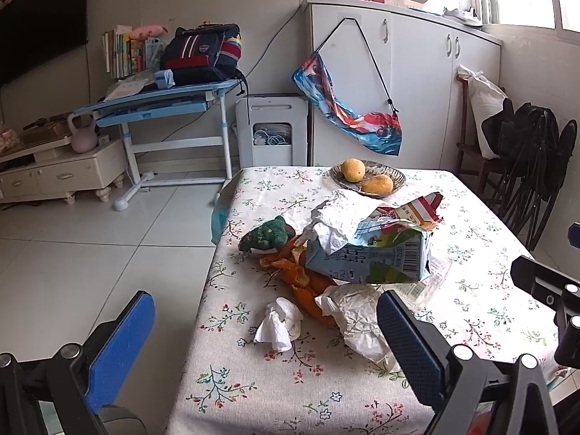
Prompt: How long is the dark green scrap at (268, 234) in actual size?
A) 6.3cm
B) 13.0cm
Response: A

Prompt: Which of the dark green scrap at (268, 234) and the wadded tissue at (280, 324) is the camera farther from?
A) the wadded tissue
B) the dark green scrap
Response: B

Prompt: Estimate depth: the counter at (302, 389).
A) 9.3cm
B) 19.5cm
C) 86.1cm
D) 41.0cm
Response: B

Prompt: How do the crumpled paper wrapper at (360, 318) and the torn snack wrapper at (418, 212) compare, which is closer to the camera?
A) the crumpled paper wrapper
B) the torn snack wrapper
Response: A

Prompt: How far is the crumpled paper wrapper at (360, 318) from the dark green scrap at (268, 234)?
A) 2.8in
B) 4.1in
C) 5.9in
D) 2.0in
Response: C

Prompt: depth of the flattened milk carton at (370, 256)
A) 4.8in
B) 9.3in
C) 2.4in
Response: B

